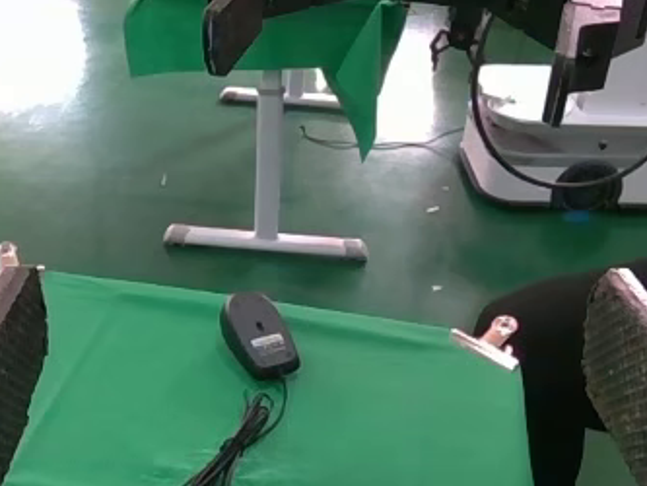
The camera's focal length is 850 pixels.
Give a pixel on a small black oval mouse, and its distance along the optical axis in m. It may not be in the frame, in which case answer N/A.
(257, 335), 0.85 m
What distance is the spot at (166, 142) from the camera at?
3.05 m
